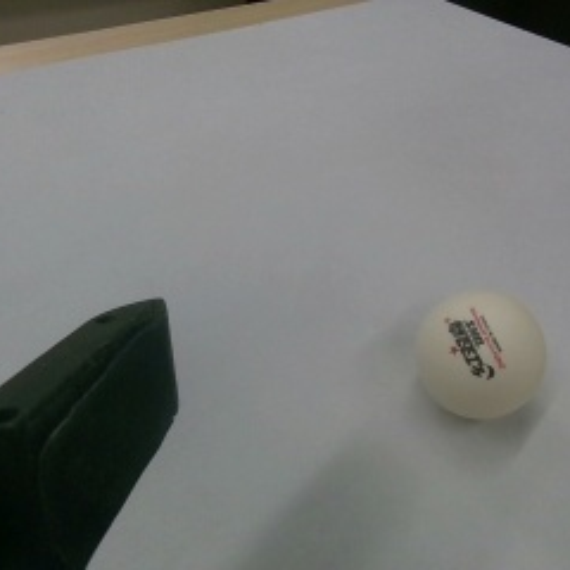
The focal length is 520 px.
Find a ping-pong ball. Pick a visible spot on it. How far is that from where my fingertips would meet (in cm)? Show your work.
Where the fingertips would meet: pixel (407, 319), depth ~ 11.4 cm
Ping-pong ball: pixel (480, 345), depth ~ 14.3 cm
Forward = object depth - fingertip depth = 14.3 - 11.4 = 2.9 cm
Right of the fingertips ~ 2.3 cm
Down from the fingertips ~ 0.9 cm
Total distance = sqrt(forward**2 + right**2 + down**2) = sqrt(2.9**2 + 2.3**2 + 0.9**2) = 3.8 cm
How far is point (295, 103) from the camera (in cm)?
31.6
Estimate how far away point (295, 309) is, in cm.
19.5
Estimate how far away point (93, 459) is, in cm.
6.1
